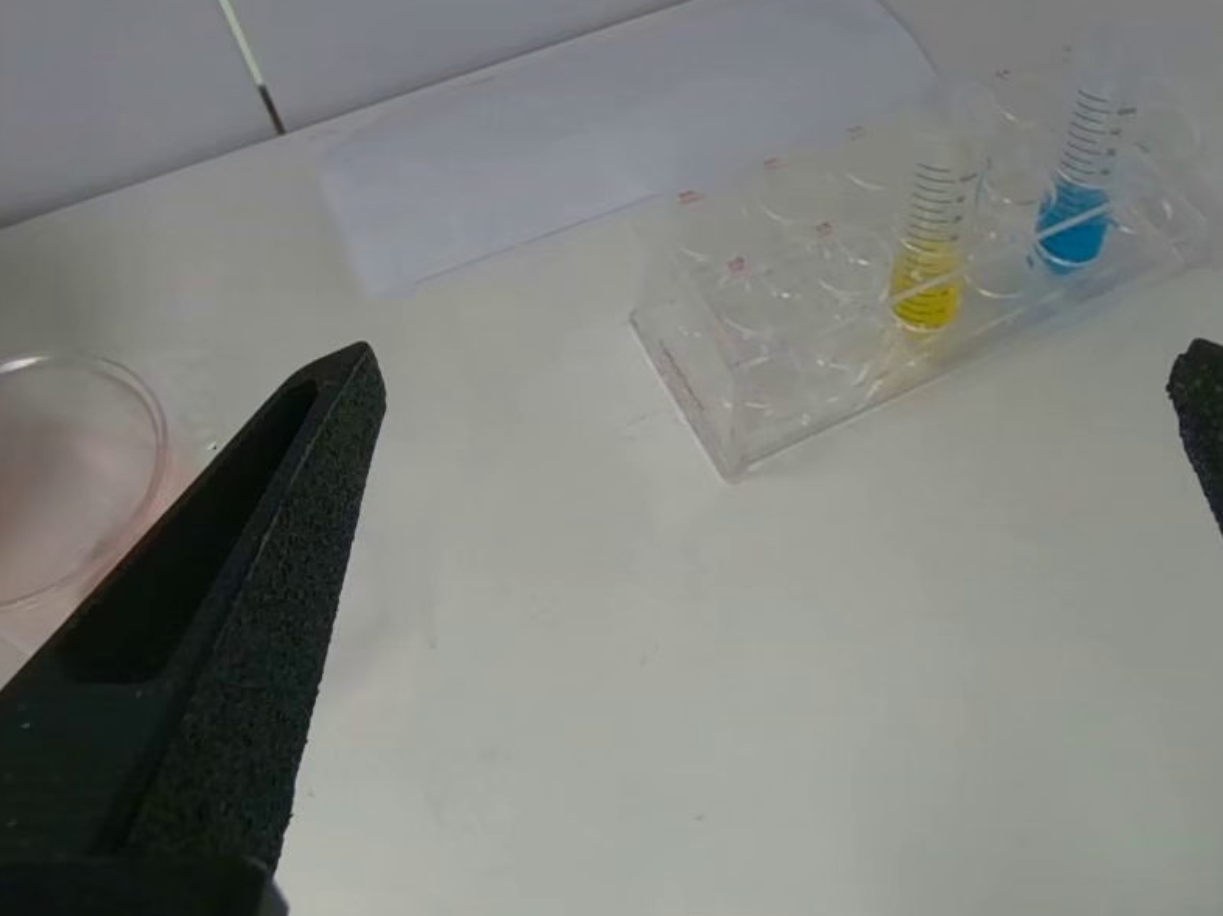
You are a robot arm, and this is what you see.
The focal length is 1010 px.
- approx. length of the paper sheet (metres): 0.303
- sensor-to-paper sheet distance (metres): 0.472
